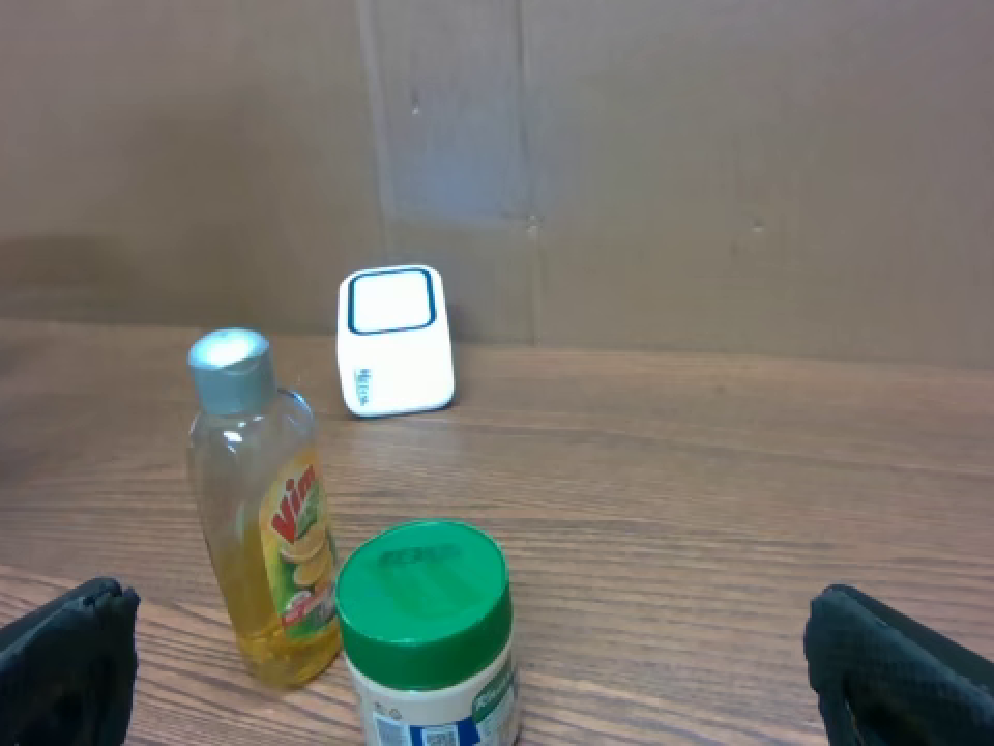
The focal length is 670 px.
1. In the camera frame (x right, y down, z forward), what are the coordinates of the bottle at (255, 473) if the origin is placed at the point where the gripper's fingertips meet? Use centimetres.
(-9.3, 0.7, 17.6)
